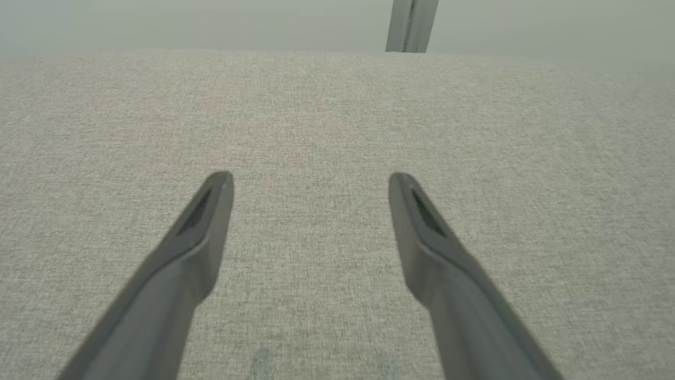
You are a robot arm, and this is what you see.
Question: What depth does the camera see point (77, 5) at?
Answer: 546 mm

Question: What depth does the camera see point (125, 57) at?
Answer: 340 mm

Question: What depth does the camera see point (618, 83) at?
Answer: 351 mm

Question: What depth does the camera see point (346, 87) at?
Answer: 312 mm

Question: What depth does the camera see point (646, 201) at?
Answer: 236 mm

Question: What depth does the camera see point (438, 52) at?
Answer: 691 mm

